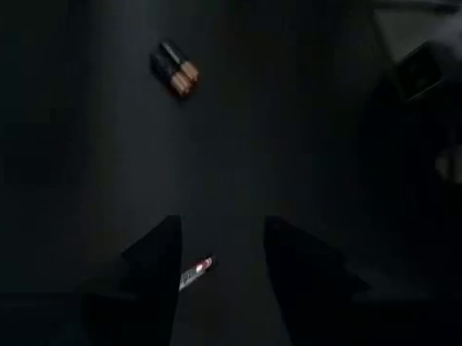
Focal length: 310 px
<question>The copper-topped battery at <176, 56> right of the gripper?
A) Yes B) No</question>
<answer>B)</answer>
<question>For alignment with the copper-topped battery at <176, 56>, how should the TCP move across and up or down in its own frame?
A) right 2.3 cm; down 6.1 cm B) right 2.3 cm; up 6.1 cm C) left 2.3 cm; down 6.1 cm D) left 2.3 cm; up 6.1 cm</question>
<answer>D)</answer>
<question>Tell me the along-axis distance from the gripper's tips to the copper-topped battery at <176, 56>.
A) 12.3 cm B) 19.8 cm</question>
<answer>B)</answer>
